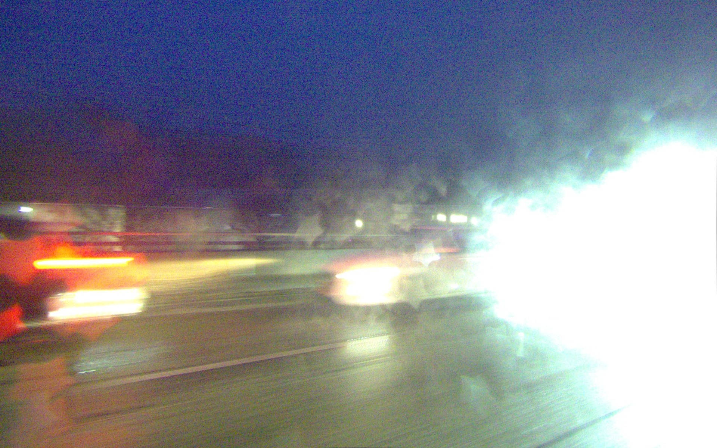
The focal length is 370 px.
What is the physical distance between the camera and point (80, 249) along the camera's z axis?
3.94 metres

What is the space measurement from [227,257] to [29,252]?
11.6ft

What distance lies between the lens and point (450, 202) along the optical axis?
7087 cm

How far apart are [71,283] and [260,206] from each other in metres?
32.1

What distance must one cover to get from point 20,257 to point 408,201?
73.2 meters

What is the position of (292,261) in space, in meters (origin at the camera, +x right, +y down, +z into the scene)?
(-1.46, 0.72, 7.82)

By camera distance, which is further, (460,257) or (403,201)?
(403,201)

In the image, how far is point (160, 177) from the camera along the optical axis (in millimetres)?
32633

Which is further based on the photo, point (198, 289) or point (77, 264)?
point (198, 289)

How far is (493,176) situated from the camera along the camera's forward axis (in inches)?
1158

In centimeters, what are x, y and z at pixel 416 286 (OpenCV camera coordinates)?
(92, 96, 615)

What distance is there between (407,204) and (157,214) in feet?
151

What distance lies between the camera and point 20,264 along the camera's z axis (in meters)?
3.69

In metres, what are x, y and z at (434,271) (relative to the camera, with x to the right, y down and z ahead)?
(1.27, 0.75, 6.38)

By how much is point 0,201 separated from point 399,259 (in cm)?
5805

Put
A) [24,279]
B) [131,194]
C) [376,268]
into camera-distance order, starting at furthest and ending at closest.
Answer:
1. [131,194]
2. [376,268]
3. [24,279]

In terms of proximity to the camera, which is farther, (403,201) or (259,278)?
(403,201)

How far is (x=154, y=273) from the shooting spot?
21.3 ft

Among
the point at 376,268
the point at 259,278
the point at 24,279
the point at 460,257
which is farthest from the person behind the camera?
the point at 259,278

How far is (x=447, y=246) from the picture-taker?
6625mm

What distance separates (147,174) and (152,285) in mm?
30035

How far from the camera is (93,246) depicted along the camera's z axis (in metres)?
4.00

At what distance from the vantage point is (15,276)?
3.66 meters
